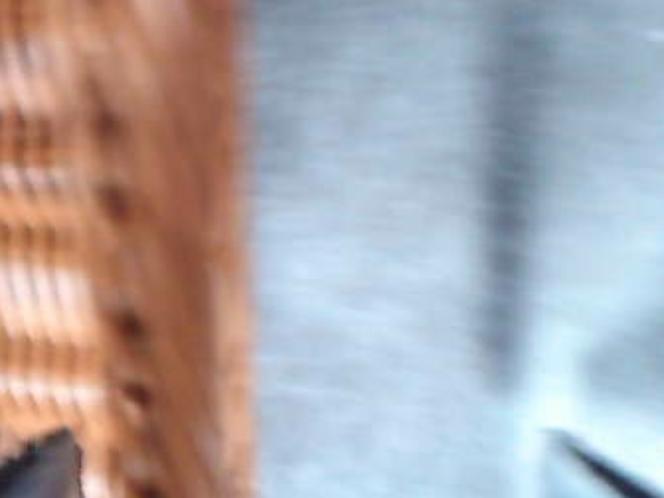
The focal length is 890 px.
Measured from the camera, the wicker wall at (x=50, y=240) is 5.7 inches away.
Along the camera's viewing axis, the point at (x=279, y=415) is 6.6 inches out.
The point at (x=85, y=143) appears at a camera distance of 5.4 inches.
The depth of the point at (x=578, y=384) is 5.6 inches.
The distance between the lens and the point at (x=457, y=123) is 5.4 inches.
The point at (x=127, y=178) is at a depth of 5.3 inches.
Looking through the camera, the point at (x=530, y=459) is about 5.9 inches away.
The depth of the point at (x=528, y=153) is 5.3 inches.
